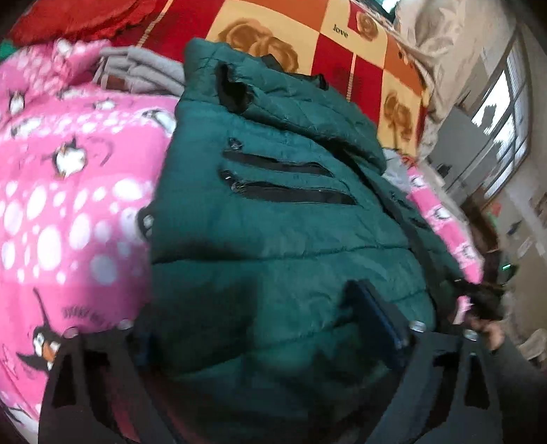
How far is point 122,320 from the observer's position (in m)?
0.072

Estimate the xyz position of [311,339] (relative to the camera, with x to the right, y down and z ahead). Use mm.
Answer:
(17, 53, 86)

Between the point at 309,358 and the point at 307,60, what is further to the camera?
the point at 307,60

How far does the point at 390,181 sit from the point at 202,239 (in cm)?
57.7

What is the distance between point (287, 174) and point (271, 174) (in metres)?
0.016

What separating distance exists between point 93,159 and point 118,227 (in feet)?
0.237

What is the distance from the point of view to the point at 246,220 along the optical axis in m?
0.111

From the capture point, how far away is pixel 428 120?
2.417 ft

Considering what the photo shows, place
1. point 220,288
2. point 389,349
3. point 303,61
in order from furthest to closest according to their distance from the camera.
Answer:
point 303,61
point 220,288
point 389,349

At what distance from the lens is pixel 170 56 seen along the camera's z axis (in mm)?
306

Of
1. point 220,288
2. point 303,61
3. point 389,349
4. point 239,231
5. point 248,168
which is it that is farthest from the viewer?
point 303,61

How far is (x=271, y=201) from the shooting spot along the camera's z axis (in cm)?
13.1

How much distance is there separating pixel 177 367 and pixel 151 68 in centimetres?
39.3

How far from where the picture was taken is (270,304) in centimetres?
8.9

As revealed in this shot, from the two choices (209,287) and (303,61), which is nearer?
(209,287)

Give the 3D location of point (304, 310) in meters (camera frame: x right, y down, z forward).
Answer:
(0.014, 0.040, 0.092)

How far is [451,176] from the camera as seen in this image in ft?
2.840

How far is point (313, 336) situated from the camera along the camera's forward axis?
0.087 m

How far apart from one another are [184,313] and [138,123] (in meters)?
0.183

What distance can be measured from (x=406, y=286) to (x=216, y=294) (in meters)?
0.131

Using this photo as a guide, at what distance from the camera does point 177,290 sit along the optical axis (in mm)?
77

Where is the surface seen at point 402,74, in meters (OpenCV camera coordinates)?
(0.477, -0.544, 0.553)
